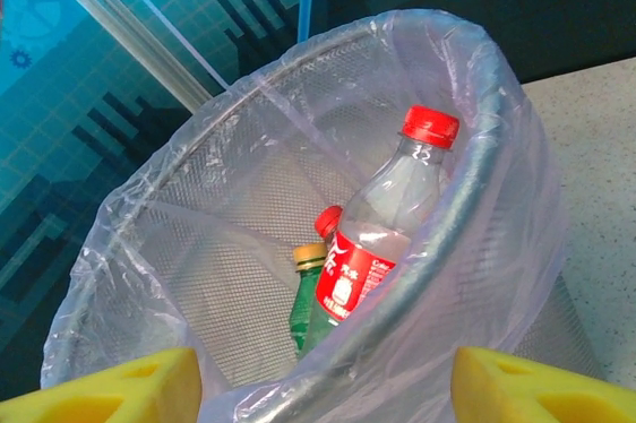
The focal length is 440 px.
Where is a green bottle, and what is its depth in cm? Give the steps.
Location: (310, 255)
Endpoints: (290, 331), (312, 243)
Apparent span = √((312 − 290)² + (331 − 243)²) = 91 px
Real span ≈ 7.3 cm
Depth = focal length × real span / apparent span = 440 × 7.3 / 91 = 35.3 cm
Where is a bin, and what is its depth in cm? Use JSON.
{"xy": [185, 262], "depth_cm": 33.2}
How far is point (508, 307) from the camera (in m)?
0.150
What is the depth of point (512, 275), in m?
0.150
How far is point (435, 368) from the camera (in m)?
0.132
